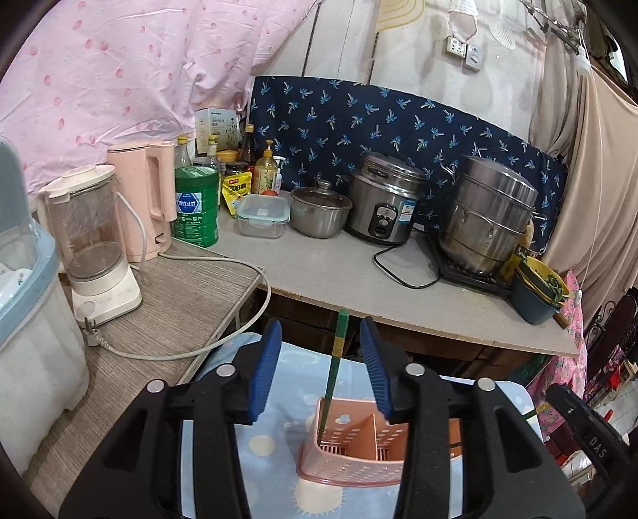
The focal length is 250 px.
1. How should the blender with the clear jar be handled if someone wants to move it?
Unplug it and hold it upright by its base
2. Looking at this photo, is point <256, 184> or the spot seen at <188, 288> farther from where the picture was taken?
Point <256, 184>.
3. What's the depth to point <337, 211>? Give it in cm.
70.5 cm.
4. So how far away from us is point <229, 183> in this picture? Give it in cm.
74.2 cm.
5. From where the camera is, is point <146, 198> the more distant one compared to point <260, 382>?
Yes.
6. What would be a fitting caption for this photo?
Robot gripper facing a cluttered kitchen counter
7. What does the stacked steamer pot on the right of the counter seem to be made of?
It seems to be made of shiny metal, probably stainless steel.
